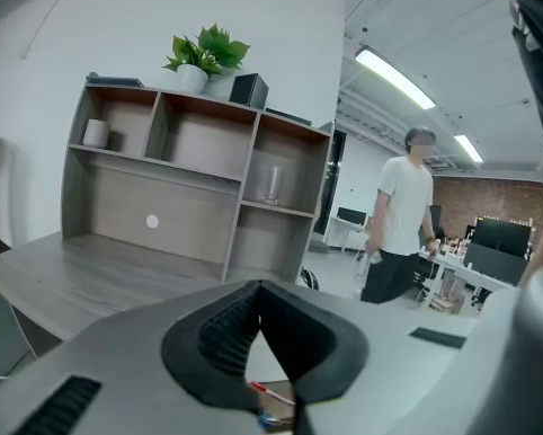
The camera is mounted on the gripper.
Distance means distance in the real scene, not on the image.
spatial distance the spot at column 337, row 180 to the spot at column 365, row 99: 1.69 m
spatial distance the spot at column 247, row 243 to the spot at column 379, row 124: 3.74 m
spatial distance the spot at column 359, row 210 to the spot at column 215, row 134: 3.91 m
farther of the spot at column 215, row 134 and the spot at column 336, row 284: the spot at column 336, row 284
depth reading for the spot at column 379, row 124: 2.87 m
